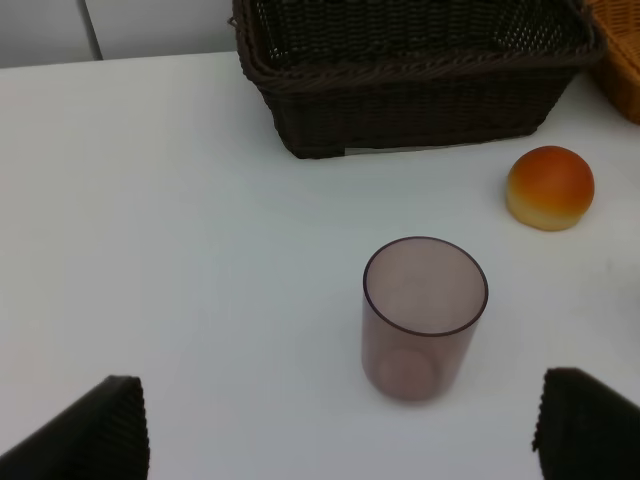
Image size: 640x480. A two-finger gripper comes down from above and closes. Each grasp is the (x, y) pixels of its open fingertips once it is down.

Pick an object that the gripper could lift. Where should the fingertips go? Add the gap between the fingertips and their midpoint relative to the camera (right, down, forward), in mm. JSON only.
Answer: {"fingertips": [[492, 184], [599, 184]], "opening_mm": 83, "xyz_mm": [179, -42, 484]}

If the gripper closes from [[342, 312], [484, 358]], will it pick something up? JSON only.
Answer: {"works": true}

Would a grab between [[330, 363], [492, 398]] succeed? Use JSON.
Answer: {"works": false, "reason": "slips"}

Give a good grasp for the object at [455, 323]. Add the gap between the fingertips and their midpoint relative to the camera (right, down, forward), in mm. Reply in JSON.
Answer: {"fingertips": [[344, 290], [497, 327]], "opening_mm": 90, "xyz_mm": [59, 42, 357]}

